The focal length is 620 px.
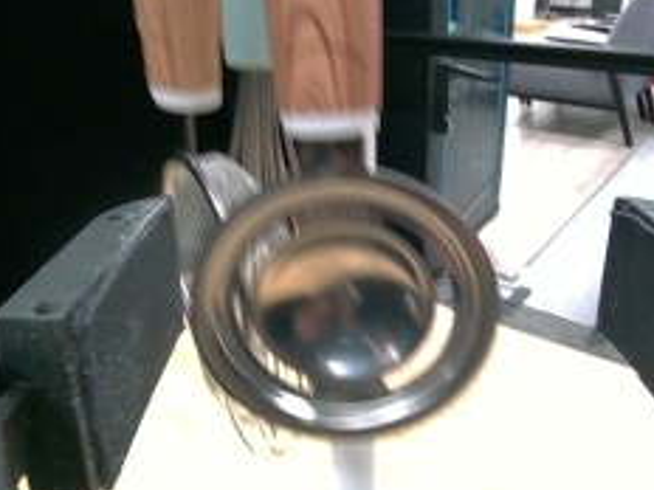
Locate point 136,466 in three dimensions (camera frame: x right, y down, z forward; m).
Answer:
(-0.131, 0.153, 0.437)

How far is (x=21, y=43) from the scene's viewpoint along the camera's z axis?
108.7 cm

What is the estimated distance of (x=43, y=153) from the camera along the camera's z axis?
1187 millimetres

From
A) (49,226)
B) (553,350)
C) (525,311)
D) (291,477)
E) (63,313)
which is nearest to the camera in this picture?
(63,313)

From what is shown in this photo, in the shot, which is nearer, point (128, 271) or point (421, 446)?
point (128, 271)

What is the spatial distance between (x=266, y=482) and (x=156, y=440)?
0.094 metres

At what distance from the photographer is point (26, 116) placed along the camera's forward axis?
1.139m

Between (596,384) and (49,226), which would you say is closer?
(596,384)

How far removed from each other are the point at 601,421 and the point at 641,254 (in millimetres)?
410

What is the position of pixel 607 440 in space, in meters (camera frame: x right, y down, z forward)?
(0.200, 0.140, 0.433)

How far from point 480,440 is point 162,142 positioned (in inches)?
44.77

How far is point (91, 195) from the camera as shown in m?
1.298

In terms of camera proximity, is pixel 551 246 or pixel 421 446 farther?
pixel 551 246

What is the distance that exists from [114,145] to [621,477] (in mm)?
1162

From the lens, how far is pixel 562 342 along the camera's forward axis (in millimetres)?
1602

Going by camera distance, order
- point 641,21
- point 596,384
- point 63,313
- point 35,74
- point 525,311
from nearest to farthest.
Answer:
point 63,313
point 596,384
point 35,74
point 525,311
point 641,21

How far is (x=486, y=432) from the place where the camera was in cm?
44.6

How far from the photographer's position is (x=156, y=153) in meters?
1.393

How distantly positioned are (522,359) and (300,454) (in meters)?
0.209

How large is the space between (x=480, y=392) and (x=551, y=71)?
9.277 ft

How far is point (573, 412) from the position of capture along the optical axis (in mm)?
459

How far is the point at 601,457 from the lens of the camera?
0.420 meters

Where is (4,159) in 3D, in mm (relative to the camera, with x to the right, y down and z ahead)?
(-586, -158, 1135)
